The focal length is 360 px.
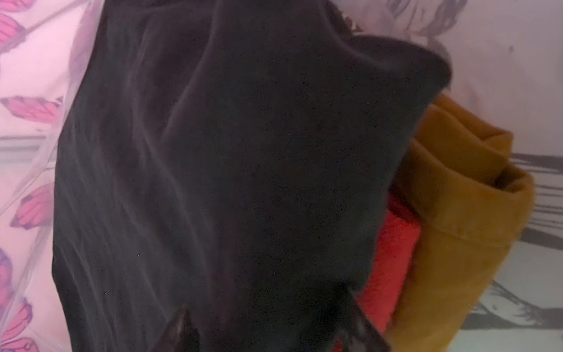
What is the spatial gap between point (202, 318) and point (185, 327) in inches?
0.53

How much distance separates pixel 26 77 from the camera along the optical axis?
16.78 inches

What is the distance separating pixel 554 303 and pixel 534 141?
0.156ft

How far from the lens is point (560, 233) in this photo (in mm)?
119

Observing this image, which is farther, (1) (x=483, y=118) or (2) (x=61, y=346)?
(2) (x=61, y=346)

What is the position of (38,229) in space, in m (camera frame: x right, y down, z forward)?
(-0.386, 0.077, 0.565)

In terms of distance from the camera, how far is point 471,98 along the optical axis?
5.28 inches

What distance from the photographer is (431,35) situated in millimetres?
143

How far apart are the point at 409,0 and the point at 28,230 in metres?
0.627

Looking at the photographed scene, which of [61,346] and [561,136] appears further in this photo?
[61,346]

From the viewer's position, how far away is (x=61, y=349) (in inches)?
21.56

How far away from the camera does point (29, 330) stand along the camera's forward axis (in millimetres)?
530

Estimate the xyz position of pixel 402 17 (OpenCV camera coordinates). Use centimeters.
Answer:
(5.3, -6.5, 15.2)

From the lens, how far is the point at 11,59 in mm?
390

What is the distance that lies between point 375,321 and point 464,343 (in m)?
0.064

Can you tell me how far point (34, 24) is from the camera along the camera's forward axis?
0.350 metres
